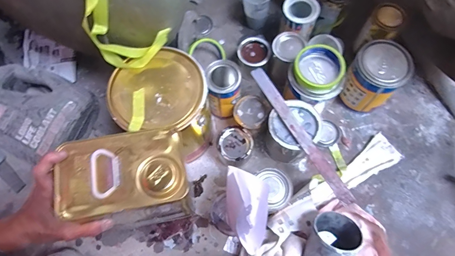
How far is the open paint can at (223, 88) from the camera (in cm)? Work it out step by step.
Endpoints: (222, 59), (228, 117)
Actual size ≈ 12.6 cm
Apparent size = √((228 - 222)² + (117 - 59)²) = 58 px
Focal length ≈ 300 px
Depth = focal length × actual size / apparent size = 300 × 12.6 / 58 = 65.2 cm
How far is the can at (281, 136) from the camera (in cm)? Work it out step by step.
Endpoints: (290, 99), (290, 162)
Actual size ≈ 12.8 cm
Apparent size = 162 - 99 = 63 px
Depth = focal length × actual size / apparent size = 300 × 12.8 / 63 = 61.0 cm
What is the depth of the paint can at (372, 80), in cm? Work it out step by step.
Endpoints: (342, 103), (404, 48)
Actual size ≈ 17.6 cm
Apparent size = √((404 - 342)² + (103 - 48)²) = 83 px
Depth = focal length × actual size / apparent size = 300 × 17.6 / 83 = 63.6 cm
